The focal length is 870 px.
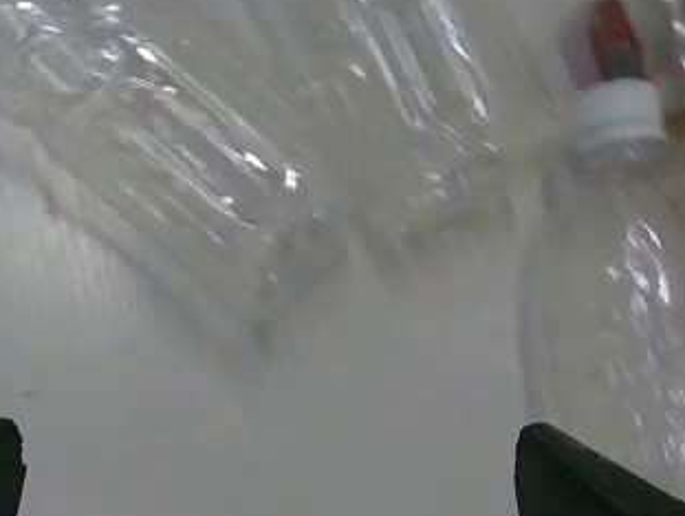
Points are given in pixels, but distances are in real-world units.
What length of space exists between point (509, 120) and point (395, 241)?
0.070 m

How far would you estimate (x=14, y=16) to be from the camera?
11.47 inches

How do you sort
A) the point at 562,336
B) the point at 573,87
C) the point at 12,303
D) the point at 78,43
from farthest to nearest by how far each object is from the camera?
the point at 573,87
the point at 562,336
the point at 78,43
the point at 12,303

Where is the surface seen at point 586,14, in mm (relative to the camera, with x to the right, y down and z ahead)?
(98, -97, 363)

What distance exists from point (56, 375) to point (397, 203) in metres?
0.136

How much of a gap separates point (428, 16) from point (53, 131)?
14.8cm

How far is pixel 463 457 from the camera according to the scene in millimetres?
312

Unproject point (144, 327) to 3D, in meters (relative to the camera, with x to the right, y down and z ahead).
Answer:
(-0.066, 0.023, 0.285)

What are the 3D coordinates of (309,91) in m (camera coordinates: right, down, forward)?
(-0.012, -0.060, 0.320)

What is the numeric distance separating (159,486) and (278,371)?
5.6 centimetres

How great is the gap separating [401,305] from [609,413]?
0.082m

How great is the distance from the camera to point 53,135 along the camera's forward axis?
0.288 meters

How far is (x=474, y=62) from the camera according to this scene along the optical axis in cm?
34.4

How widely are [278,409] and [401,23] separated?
0.502ft

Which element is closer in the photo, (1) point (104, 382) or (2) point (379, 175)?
(1) point (104, 382)

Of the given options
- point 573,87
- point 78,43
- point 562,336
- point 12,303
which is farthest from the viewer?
point 573,87

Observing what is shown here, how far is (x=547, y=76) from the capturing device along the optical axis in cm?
35.3

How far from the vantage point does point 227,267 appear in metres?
0.298

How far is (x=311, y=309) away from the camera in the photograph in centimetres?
30.5

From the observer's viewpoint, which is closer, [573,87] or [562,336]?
[562,336]

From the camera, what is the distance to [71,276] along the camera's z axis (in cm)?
28.1

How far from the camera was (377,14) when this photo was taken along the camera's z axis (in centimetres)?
33.4

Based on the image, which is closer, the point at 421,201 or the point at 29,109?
the point at 29,109
